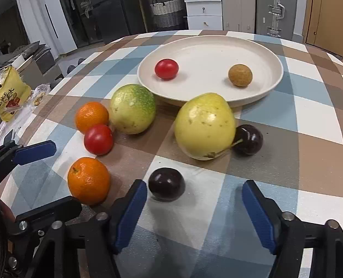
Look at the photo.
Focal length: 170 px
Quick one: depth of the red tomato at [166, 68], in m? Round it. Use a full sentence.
The distance between the lens and the red tomato at [166, 68] is 0.23 metres.

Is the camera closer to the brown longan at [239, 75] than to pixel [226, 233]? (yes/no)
No

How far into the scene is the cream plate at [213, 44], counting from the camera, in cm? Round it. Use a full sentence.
From the viewpoint of this photo, the cream plate at [213, 44] is 28 centimetres away.

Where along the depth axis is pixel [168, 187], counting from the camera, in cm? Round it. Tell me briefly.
Pixel [168, 187] has a depth from the camera of 13 centimetres.

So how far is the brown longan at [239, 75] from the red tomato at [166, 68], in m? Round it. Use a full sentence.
The segment joining the brown longan at [239, 75] and the red tomato at [166, 68] has a length of 0.10 metres.

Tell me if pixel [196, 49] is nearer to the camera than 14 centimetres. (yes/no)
No

